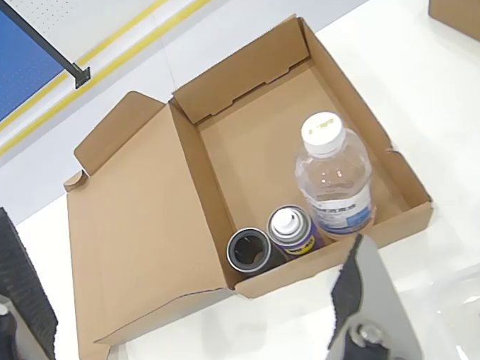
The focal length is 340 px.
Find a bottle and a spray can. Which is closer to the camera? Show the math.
Bottle: at (332, 164), depth ≈ 26.9 cm
Spray can: at (291, 228), depth ≈ 32.2 cm
Depths: 26.9 < 32.2
Answer: bottle
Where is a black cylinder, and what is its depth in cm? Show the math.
Pixel: (250, 250)
Opposite edges: (234, 233), (267, 270)
Span in pixels = √((267 - 234)² + (270 - 233)²) = 50 px
Actual span ≈ 5.4 cm
Depth = focal length · actual span / span in pixels = 340 · 5.4 / 50 = 36.7 cm
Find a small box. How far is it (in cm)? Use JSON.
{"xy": [194, 169], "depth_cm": 46.6}
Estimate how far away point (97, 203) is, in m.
0.57
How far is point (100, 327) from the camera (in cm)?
48.8
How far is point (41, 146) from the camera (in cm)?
236.6
